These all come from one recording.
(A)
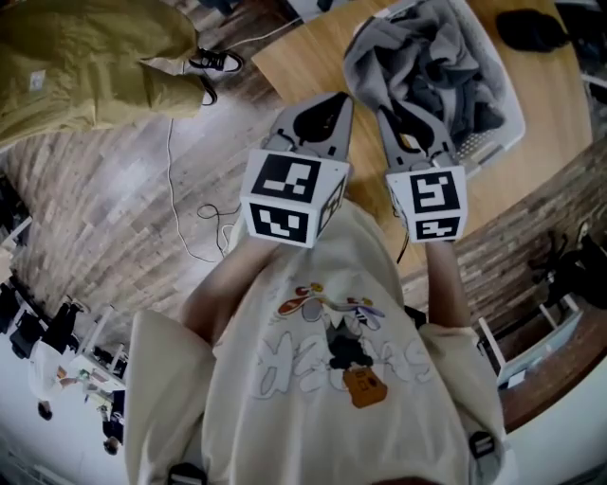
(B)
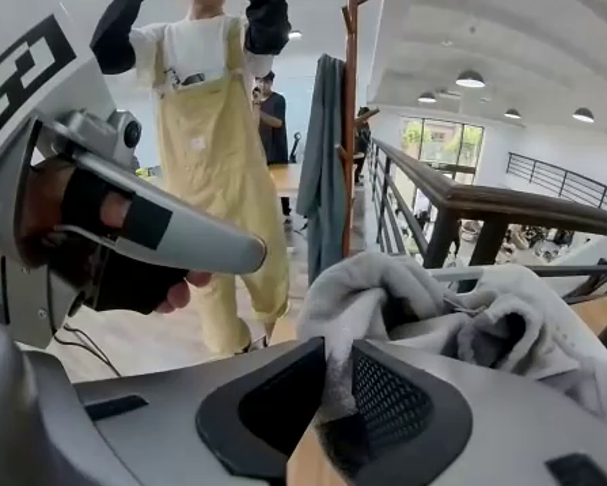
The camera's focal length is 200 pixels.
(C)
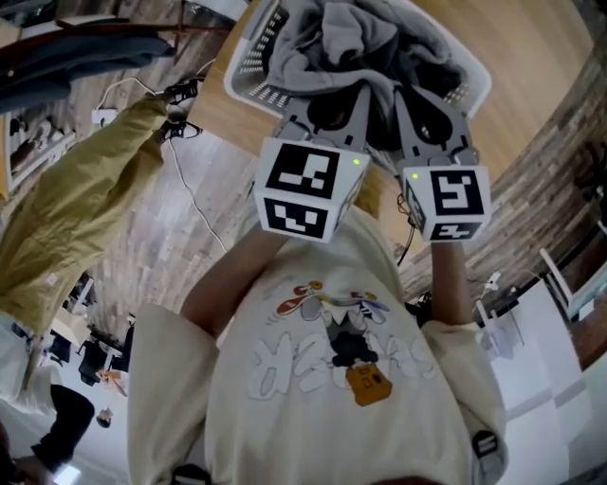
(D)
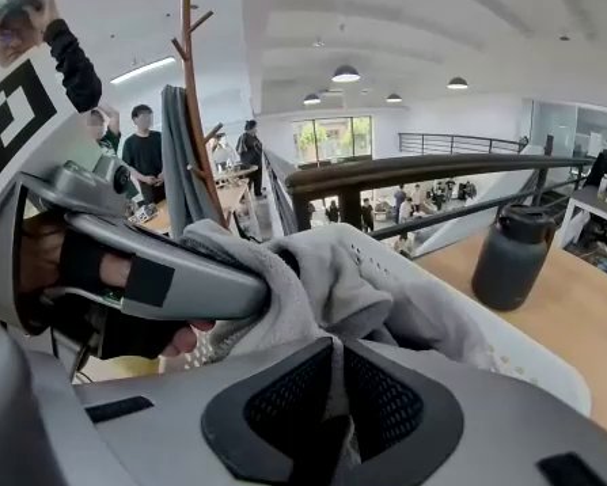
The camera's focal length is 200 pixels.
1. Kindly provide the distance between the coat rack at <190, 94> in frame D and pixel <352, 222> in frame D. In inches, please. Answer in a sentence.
The distance of the coat rack at <190, 94> in frame D from pixel <352, 222> in frame D is about 25.5 inches.
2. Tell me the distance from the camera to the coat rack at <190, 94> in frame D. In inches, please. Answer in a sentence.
In camera coordinates, the coat rack at <190, 94> in frame D has a depth of 21.1 inches.
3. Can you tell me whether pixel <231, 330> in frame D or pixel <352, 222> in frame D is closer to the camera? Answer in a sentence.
Of pixel <231, 330> in frame D and pixel <352, 222> in frame D, the camera is closer to pixel <231, 330> in frame D.
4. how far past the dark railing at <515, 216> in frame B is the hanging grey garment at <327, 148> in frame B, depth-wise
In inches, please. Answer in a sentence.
Along the viewing axis, the hanging grey garment at <327, 148> in frame B lies beyond the dark railing at <515, 216> in frame B by 9.7 inches.
